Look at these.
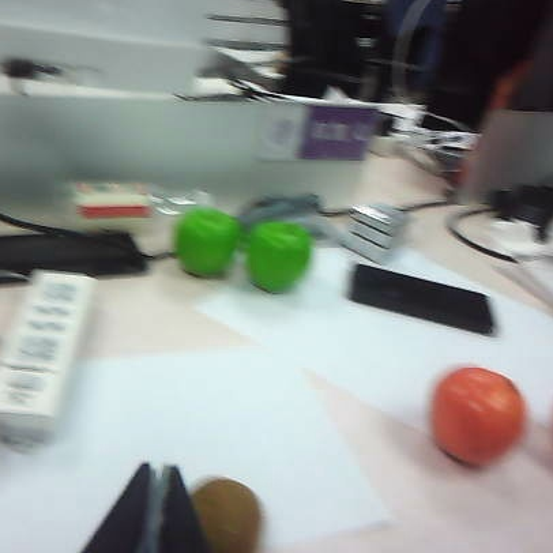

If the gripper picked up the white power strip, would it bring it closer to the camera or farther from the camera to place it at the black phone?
farther
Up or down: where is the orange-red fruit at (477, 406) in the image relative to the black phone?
down
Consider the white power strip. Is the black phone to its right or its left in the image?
right
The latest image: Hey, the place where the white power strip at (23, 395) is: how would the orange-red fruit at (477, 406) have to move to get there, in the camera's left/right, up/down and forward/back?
13.6 inches to the left, then 0.5 inches up, then 0.7 inches back
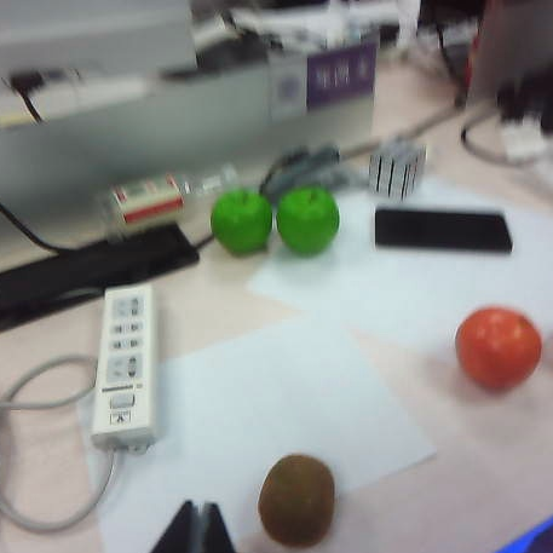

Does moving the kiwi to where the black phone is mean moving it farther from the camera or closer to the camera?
farther
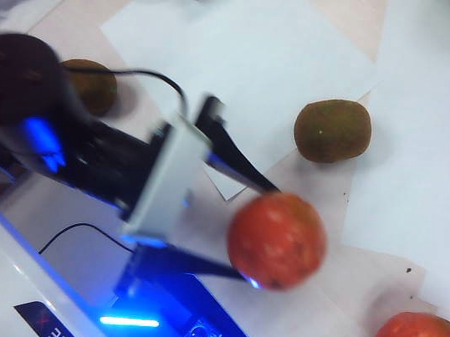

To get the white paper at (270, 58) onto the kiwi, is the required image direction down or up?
down
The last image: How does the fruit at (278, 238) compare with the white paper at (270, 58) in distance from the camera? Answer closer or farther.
closer
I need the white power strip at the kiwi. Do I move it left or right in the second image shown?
right
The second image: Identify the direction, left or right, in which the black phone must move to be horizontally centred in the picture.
left
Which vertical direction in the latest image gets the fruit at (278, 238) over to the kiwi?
up
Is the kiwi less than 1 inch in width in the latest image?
no
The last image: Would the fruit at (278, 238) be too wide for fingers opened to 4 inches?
no
